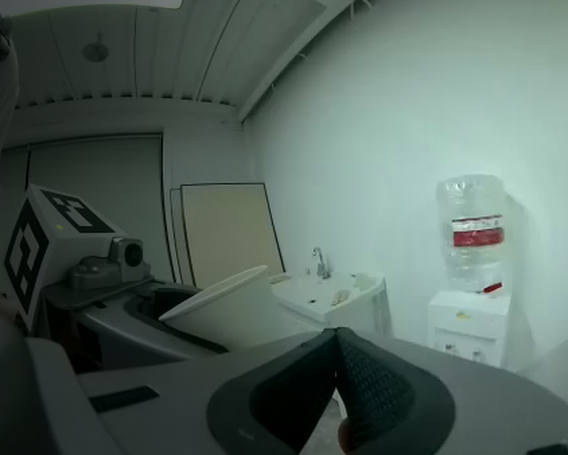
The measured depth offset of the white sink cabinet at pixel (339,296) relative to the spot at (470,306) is 59 centimeters.
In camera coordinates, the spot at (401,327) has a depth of 102 centimeters.
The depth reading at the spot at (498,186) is 44 centimeters.
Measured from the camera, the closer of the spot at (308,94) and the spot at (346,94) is the spot at (346,94).
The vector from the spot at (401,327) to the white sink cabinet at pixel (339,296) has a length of 45 centimeters.
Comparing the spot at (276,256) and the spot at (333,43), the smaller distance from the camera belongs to the spot at (333,43).
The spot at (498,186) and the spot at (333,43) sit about 160 centimeters from each other.
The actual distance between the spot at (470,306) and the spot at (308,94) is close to 184 centimeters.
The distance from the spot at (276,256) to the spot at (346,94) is 168 centimeters.
